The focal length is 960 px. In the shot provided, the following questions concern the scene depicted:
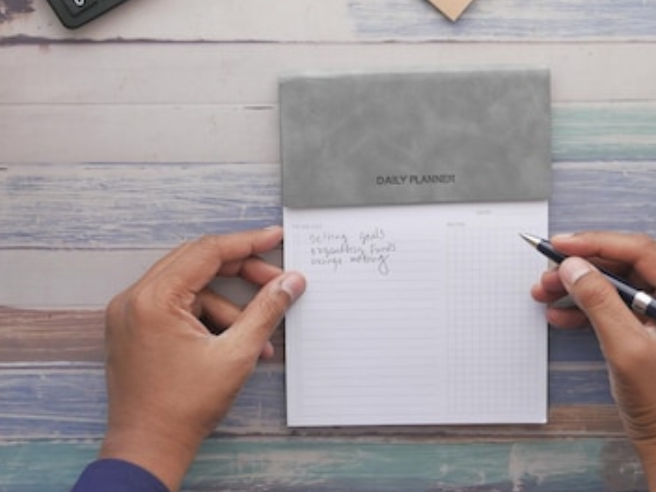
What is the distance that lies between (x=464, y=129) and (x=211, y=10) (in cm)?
23

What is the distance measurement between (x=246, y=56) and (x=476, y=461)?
0.38m

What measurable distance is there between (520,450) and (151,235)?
35cm

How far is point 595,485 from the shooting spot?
80cm

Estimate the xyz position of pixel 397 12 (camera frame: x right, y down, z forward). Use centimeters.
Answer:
(6, -19, 77)

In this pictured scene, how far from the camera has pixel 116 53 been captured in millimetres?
782

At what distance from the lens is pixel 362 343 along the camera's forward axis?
2.59 ft

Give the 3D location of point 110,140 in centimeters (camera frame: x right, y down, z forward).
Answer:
(-18, -9, 79)

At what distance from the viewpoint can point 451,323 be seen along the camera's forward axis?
31.0 inches

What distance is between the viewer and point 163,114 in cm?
79

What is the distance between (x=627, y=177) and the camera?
774 mm

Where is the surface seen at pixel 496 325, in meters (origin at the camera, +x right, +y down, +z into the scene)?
(0.14, 0.06, 0.78)

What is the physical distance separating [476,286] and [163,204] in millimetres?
266

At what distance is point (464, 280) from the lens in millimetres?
782

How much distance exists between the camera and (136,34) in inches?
30.7

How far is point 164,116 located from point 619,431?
0.46m

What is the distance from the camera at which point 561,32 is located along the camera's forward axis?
0.76m

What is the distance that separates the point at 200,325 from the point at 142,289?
0.17 ft
